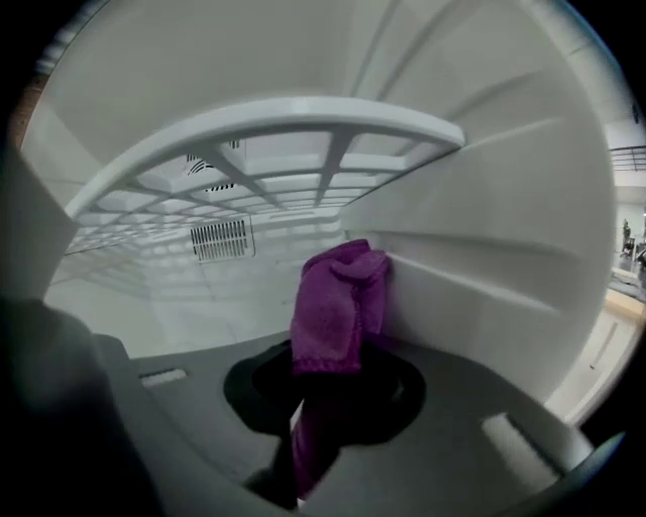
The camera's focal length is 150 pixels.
Could you estimate how far the purple cloth near (x=338, y=304) is from the camera (inches)? Digits only.
Answer:
3.3
Using depth, how far is pixel (x=224, y=294) from pixel (x=276, y=267) (inches)? Digits only.
Answer:
3.5
am i right that pixel (x=275, y=279) is further from camera than pixel (x=325, y=334)
Reply YES or NO.
Answer:
YES
